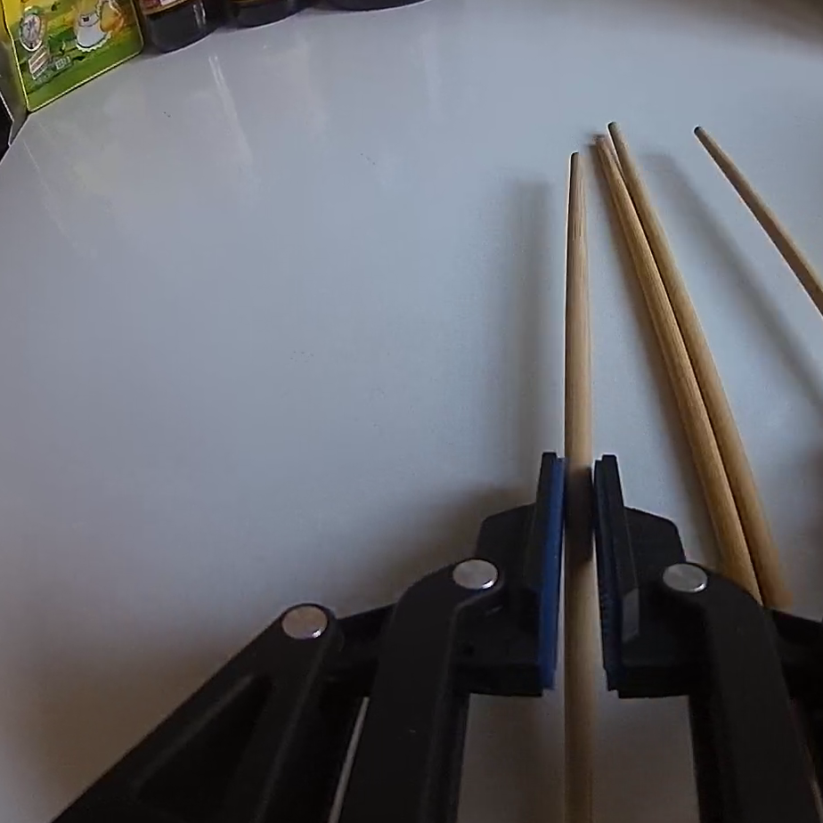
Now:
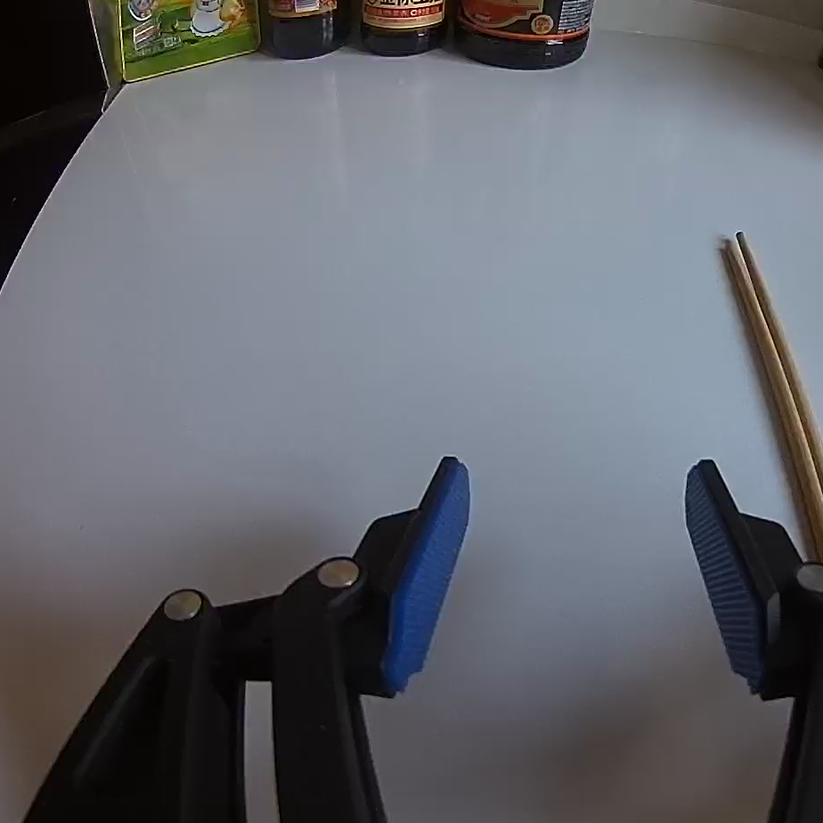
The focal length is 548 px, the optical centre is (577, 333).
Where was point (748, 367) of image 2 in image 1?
[617, 278]
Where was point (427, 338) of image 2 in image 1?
[239, 299]
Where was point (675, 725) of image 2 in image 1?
[506, 752]
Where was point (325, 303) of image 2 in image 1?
[155, 282]
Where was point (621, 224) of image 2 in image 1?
[470, 139]
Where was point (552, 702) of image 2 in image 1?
hidden
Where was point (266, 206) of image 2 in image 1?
[122, 198]
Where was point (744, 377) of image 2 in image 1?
[610, 291]
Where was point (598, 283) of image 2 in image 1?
[431, 207]
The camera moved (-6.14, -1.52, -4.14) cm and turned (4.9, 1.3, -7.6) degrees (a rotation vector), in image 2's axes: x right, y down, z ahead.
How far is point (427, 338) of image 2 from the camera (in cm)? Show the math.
Same point in image 1: (239, 299)
Lens distortion: too large to triangulate
Depth by eye ≈ 20.2 cm
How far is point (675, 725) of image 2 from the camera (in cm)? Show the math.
Same point in image 1: (506, 752)
Lens distortion: too large to triangulate
Depth by eye ≈ 13.1 cm
